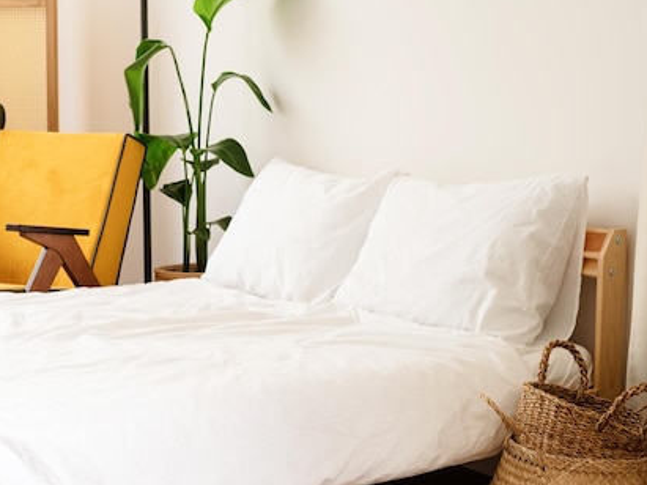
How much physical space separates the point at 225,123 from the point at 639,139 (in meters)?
2.02

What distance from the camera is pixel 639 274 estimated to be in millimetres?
2333

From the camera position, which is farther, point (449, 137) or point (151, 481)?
point (449, 137)

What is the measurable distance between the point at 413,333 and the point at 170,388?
0.75 meters

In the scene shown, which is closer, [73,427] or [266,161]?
[73,427]

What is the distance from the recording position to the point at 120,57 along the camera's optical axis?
5.11m

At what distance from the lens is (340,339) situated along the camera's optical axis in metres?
2.61

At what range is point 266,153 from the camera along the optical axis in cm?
422

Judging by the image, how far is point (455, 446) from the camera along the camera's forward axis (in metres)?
2.36

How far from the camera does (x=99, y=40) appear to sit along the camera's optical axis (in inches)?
205

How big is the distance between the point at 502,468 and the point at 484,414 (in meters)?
0.12

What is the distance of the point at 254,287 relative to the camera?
3403 millimetres

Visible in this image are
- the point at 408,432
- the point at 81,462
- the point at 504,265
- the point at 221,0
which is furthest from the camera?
the point at 221,0

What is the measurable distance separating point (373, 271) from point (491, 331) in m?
0.43

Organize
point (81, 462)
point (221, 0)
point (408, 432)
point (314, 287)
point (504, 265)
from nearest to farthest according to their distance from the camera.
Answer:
point (81, 462), point (408, 432), point (504, 265), point (314, 287), point (221, 0)

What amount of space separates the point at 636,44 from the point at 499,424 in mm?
973

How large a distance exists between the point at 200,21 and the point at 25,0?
94 cm

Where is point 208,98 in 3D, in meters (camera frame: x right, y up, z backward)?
(-0.44, 0.55, -4.57)

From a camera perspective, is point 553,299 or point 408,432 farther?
point 553,299

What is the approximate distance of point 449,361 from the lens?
8.01 ft

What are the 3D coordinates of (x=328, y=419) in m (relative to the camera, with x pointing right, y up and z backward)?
(0.01, -0.33, -2.21)

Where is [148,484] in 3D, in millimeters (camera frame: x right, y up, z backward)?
(-295, -408, -1984)

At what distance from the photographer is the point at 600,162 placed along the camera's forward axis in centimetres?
289
